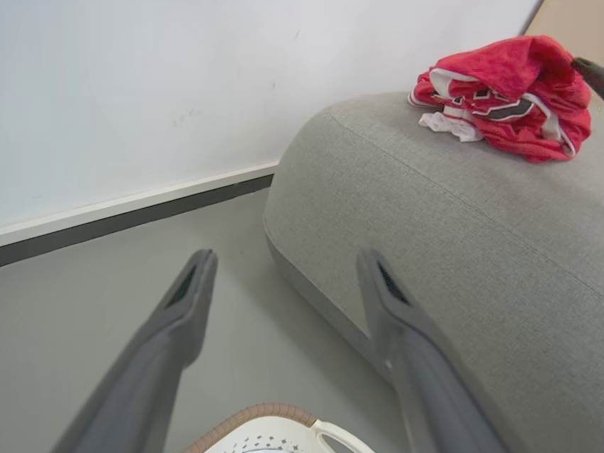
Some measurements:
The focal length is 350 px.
Input: Planning a pinch grasp on the jersey at 506,94: how wide is it, in inches?
Output: 4.6
Input: For this image, determine the depth of the jersey at 506,94. I need it in inches.
Output: 14.1
